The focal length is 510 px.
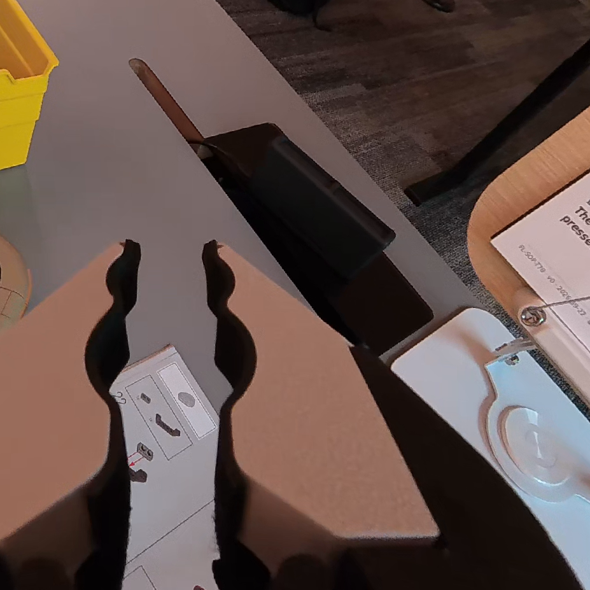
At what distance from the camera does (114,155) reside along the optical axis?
41.8 centimetres

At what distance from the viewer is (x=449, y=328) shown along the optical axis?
500mm

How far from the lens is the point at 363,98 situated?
2094 millimetres

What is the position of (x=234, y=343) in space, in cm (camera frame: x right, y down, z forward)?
(-1.3, 1.0, 10.2)

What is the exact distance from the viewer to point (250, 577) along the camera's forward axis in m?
0.297

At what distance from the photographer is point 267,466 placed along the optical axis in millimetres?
74

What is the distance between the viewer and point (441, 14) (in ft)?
9.430

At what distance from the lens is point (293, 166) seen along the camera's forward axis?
1.428ft

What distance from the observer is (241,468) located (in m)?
0.073

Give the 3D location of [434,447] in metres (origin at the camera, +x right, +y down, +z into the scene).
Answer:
(0.019, 0.022, 0.082)

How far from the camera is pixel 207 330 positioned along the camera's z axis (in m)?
0.377
